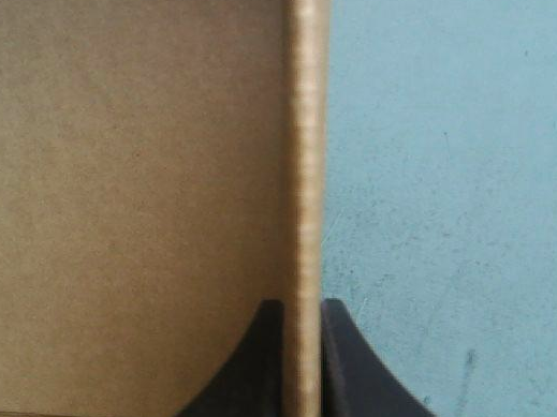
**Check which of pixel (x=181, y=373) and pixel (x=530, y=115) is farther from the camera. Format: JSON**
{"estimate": "pixel (x=530, y=115)"}

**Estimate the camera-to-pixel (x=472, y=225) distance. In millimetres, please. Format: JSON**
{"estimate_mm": 344}

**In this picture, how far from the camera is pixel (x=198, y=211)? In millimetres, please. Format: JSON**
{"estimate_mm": 181}

